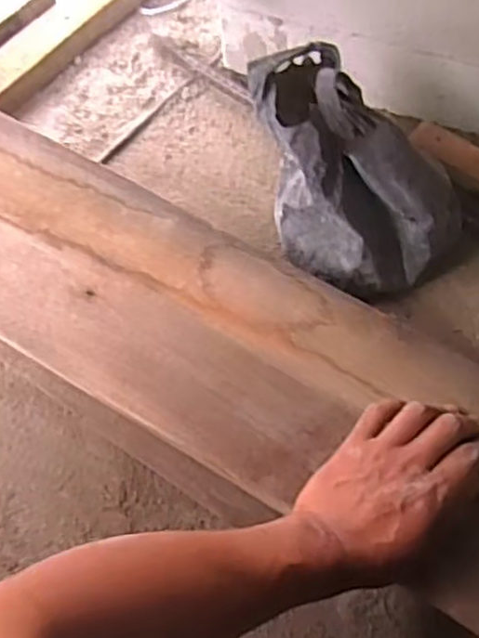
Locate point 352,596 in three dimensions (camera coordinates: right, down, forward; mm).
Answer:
(94, 228, 569)

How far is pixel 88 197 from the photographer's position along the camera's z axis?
63.8 cm

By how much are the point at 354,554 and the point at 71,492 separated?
0.278 meters

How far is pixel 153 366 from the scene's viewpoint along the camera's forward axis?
0.569 meters

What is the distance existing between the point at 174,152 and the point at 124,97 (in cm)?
10.2

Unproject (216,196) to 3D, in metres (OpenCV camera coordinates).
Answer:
(-0.025, -0.134, 0.739)

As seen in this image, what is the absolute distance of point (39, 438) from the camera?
0.641m

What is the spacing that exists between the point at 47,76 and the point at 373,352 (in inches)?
20.49

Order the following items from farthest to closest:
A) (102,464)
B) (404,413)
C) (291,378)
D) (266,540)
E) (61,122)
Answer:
(61,122)
(102,464)
(291,378)
(404,413)
(266,540)

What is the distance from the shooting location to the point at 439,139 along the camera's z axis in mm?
688

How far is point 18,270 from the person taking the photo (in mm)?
612

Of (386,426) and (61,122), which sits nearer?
(386,426)

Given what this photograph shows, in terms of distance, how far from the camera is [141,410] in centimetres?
55.9

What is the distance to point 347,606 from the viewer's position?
0.567 meters

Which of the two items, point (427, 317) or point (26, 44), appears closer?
point (427, 317)

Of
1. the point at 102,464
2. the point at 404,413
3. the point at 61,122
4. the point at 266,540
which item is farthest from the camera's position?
the point at 61,122

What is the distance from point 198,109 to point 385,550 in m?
0.539

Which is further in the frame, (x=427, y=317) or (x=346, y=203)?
(x=427, y=317)

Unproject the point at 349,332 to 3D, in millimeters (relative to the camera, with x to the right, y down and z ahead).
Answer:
(93, 12, 572)

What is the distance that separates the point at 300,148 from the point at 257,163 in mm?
196

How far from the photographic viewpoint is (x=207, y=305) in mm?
589

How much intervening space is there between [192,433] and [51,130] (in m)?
0.432

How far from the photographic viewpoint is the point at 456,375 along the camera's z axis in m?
0.556
